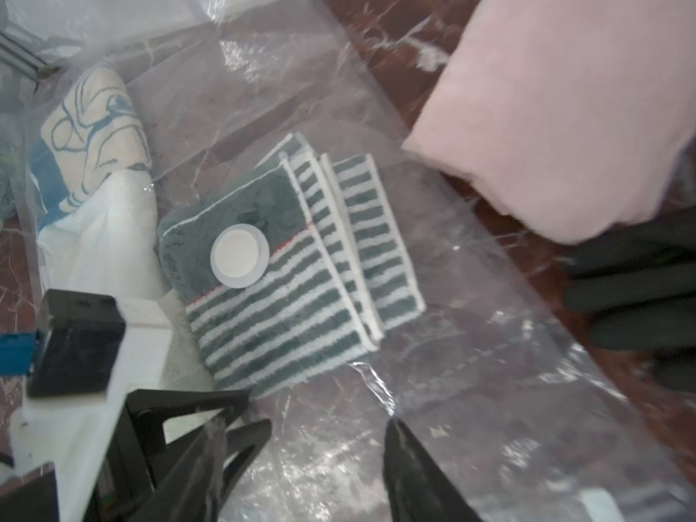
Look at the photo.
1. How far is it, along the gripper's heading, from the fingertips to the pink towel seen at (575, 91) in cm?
16.7 centimeters.
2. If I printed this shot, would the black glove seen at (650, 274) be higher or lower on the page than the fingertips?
Higher.
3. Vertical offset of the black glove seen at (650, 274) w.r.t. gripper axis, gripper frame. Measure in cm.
Up: 0.3 centimeters.
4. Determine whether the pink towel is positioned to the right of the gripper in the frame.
Yes.
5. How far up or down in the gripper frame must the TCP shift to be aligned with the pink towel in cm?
Up: 9.6 centimeters.
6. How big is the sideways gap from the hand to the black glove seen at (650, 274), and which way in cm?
Right: 20.9 centimeters.
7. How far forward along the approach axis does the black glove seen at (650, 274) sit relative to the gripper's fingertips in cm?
9.5 centimeters.
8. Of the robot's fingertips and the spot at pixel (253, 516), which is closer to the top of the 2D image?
The robot's fingertips.
